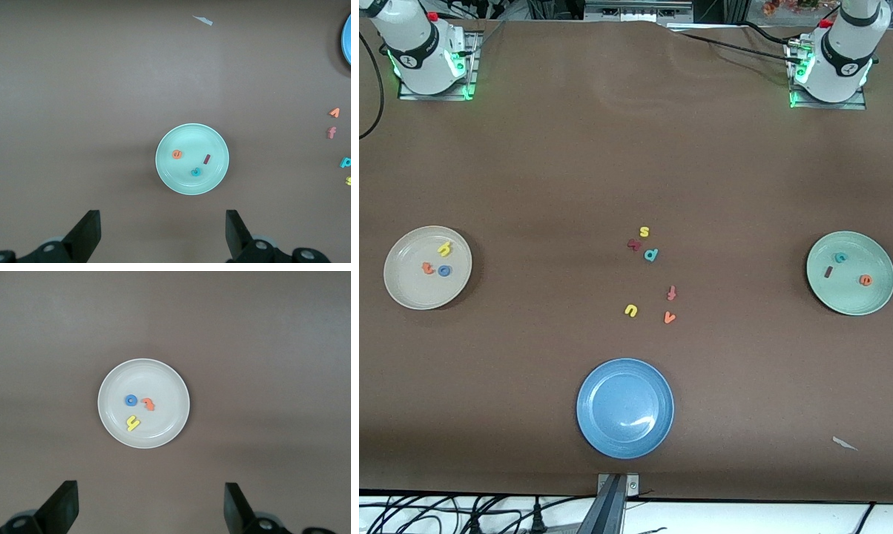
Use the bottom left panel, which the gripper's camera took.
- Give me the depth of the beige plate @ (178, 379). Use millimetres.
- approx. 533 mm
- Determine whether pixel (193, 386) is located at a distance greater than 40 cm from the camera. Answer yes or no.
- yes
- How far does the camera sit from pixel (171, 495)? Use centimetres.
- approx. 60.7 cm
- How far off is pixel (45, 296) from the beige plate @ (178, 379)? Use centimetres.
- approx. 33.7 cm
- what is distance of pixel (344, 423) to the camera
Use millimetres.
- approx. 569 mm
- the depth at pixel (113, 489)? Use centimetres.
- approx. 60.5 cm
